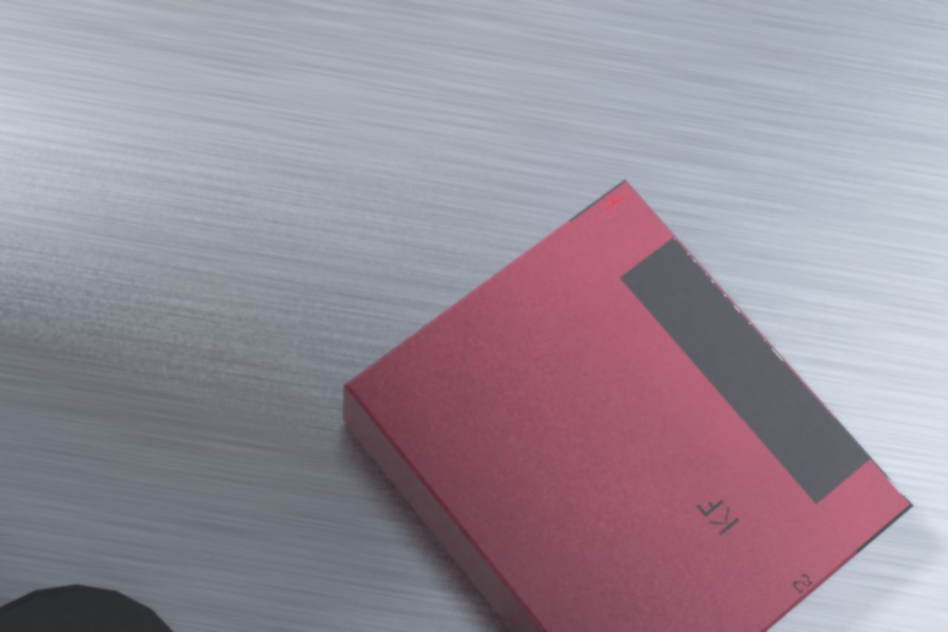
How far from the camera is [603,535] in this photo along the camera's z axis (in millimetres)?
319

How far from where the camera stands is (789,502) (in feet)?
1.064

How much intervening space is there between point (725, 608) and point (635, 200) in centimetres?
8.5

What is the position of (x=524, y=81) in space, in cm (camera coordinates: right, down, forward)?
(1.2, -5.4, 38.1)

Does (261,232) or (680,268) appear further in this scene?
(261,232)

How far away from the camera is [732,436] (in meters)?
0.328

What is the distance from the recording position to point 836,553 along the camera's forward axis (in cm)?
32.2

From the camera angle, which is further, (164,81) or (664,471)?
(164,81)

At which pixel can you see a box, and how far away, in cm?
(619, 441), 32.6 cm

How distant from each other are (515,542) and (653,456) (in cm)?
3.2

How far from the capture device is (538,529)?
1.046ft

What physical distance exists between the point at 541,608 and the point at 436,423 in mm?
41

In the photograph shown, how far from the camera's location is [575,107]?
1.245 feet

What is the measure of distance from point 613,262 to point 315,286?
2.61 inches

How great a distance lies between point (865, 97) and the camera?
38.6cm

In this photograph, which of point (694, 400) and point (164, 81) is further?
point (164, 81)

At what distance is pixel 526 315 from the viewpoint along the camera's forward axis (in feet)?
1.094

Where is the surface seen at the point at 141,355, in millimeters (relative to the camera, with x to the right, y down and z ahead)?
(-70, 8, 352)
